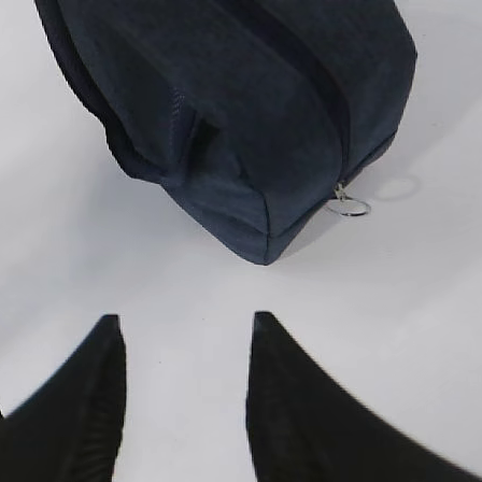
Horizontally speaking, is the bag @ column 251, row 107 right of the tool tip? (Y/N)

Y

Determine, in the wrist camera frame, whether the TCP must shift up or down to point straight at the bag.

Up, in the camera frame.

